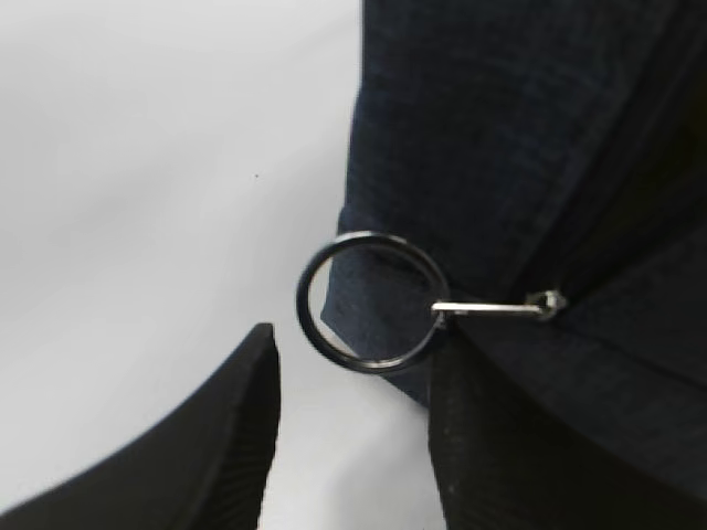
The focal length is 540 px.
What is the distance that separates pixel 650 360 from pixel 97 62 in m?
0.313

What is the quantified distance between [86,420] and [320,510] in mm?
89

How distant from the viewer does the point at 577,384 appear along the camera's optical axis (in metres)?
0.107

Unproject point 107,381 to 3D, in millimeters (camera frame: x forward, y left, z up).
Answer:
(200, 91, -50)

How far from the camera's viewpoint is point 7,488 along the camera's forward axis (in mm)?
181

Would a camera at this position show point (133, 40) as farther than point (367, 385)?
Yes

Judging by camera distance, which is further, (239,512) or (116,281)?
(116,281)

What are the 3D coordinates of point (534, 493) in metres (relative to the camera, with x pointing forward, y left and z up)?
(0.062, -0.020, -0.028)

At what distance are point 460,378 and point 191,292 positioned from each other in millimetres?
152

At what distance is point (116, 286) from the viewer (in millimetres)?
222

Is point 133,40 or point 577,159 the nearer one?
point 577,159

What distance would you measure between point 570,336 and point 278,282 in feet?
0.455

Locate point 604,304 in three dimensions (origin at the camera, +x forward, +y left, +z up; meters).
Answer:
(0.088, -0.040, -0.010)

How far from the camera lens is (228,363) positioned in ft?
0.317

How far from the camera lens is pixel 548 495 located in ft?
0.202

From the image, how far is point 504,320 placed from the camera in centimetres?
10.3

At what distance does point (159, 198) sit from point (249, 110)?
0.215 ft

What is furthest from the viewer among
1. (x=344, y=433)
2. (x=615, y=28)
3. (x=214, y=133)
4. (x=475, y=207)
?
(x=214, y=133)

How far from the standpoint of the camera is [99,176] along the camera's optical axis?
25.8cm

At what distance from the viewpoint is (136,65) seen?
303mm

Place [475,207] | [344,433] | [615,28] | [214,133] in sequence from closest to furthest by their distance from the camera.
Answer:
[615,28] < [475,207] < [344,433] < [214,133]

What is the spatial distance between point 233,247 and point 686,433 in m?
0.173

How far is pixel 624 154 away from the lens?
2.77 inches
